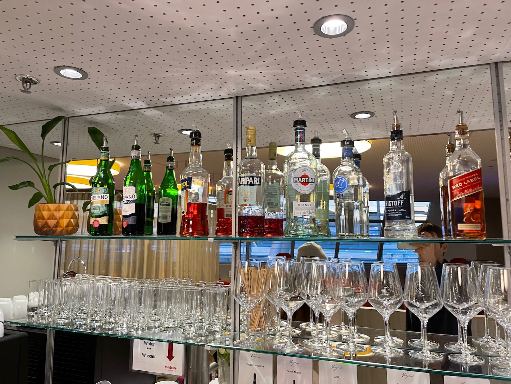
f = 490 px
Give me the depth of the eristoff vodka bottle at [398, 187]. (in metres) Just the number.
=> 1.33
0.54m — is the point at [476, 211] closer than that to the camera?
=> nope
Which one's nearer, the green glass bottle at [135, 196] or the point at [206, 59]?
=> point at [206, 59]
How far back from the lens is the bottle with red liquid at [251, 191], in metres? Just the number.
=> 1.40
